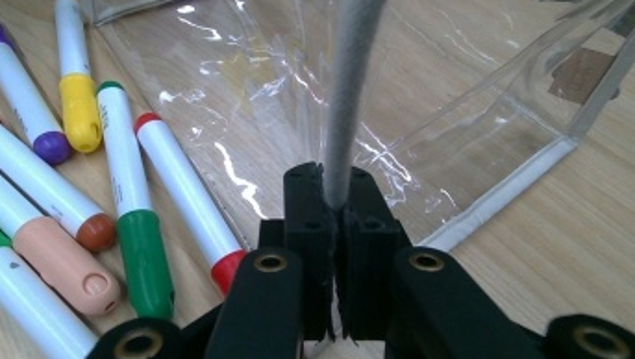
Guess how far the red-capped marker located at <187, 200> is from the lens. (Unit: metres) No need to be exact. 0.17
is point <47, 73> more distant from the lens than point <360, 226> Yep.
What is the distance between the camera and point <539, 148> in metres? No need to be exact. 0.24
